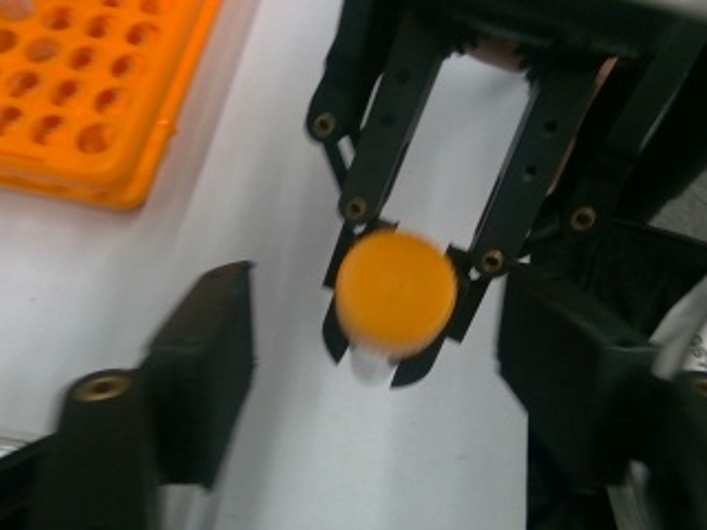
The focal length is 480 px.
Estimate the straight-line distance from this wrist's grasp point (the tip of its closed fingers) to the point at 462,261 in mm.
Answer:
29

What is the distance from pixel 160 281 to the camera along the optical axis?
0.24 meters

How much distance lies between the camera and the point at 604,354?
0.232 ft

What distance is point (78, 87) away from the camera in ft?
0.76

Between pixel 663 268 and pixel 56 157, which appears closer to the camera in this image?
pixel 56 157

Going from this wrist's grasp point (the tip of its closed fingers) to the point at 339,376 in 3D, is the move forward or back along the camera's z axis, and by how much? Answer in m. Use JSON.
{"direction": "forward", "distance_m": 0.125}

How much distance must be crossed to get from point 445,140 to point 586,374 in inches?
9.58

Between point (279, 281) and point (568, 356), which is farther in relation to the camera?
point (279, 281)

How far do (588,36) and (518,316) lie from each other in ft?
0.17

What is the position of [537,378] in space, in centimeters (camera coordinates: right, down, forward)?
(3.3, 2.1, 8.8)

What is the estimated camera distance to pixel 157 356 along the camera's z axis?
0.215ft

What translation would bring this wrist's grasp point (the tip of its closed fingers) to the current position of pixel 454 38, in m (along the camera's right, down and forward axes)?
(0.018, -0.060, 0.000)

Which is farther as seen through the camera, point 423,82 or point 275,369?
point 275,369

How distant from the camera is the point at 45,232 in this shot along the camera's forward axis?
0.811ft

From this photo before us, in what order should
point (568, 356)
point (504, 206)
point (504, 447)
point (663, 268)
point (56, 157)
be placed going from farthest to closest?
point (663, 268) > point (504, 447) > point (56, 157) > point (504, 206) > point (568, 356)

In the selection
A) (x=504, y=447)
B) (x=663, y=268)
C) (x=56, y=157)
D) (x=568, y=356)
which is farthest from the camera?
(x=663, y=268)

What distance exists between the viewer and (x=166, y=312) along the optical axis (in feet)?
0.79

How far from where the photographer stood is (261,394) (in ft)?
0.76

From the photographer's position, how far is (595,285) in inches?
14.85

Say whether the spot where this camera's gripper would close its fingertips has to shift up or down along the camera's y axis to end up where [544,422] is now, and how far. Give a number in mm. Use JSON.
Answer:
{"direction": "down", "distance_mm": 21}

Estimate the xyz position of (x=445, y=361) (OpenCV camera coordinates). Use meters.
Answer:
(0.046, 0.049, 0.247)

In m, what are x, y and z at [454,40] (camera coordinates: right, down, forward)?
(0.024, -0.053, 0.113)

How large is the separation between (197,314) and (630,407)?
2.66 inches

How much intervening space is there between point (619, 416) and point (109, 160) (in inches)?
8.59

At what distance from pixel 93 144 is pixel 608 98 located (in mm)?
216

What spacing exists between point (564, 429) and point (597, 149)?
0.222 ft

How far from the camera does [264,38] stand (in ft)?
1.02
